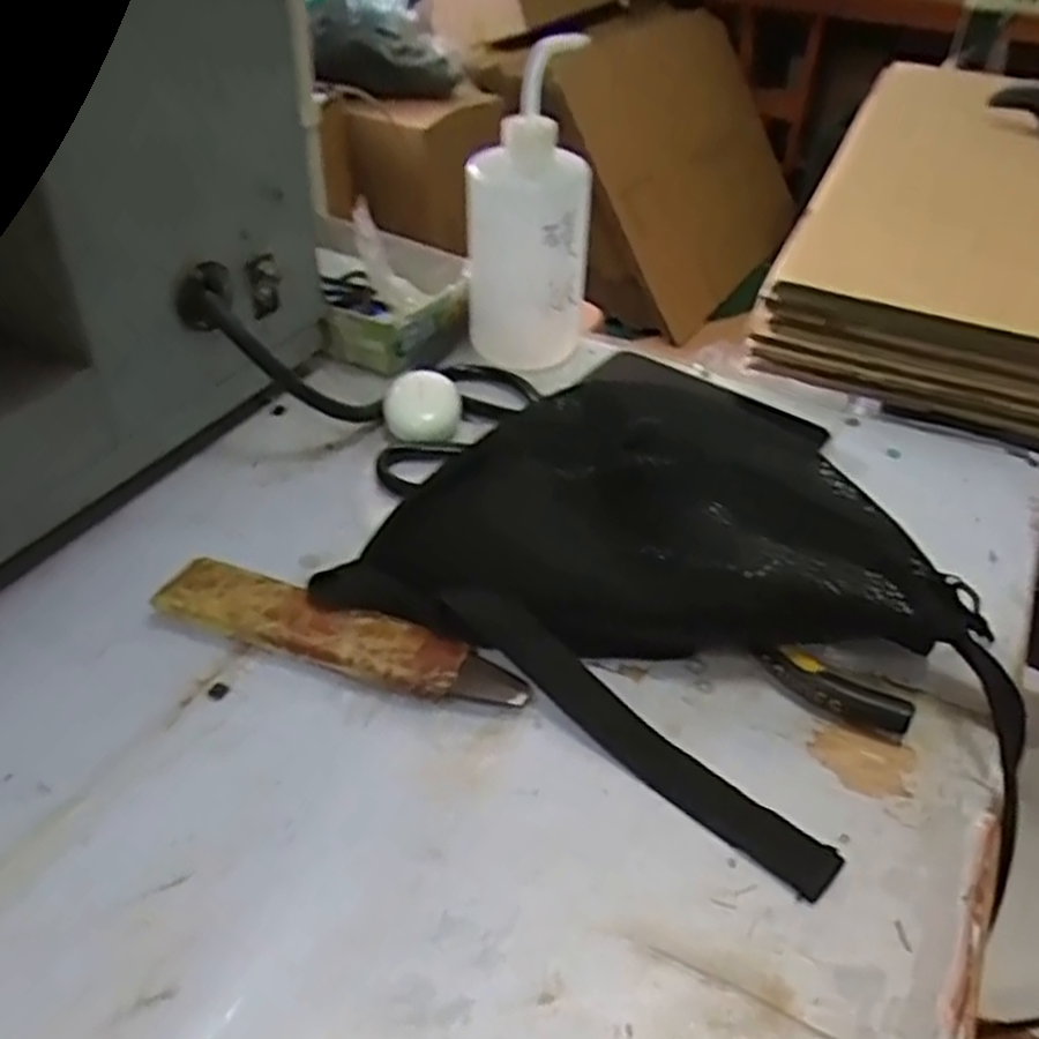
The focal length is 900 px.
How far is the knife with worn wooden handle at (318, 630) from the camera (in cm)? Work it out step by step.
Opposite edges: (167, 581), (528, 699)
Real size ≈ 18.2 cm
Size in the image = sqrt((528 - 167)^2 + (699 - 581)^2) = 380 px
Depth = focal length * real size / size in the image = 900 * 18.2 / 380 = 43.1 cm
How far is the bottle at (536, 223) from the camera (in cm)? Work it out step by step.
Opposite edges: (534, 45), (538, 371)
Real size ≈ 21.2 cm
Size in the image = sqrt((538 - 534)^2 + (371 - 45)^2) = 326 px
Depth = focal length * real size / size in the image = 900 * 21.2 / 326 = 58.5 cm
